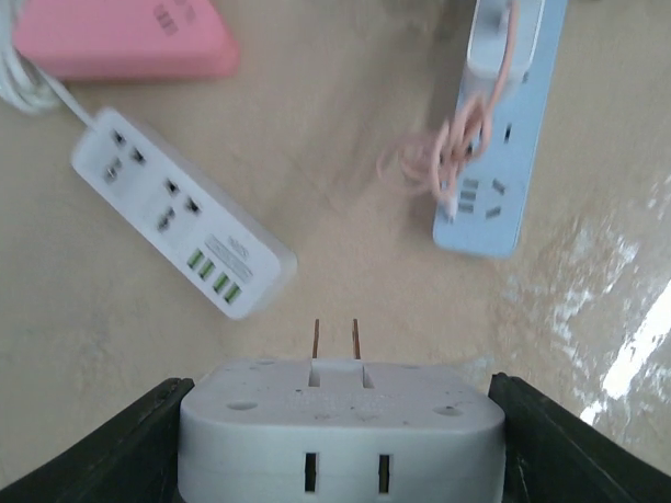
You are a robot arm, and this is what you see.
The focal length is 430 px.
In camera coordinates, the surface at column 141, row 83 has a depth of 30 centimetres.
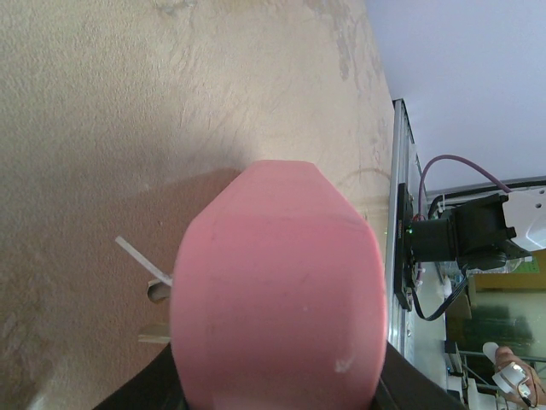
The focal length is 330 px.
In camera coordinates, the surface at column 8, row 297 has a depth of 8 centimetres.
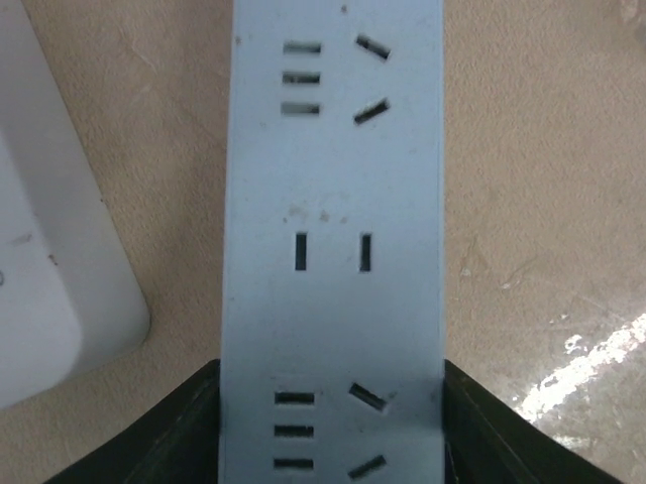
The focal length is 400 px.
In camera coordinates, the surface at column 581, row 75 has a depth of 11 centimetres.
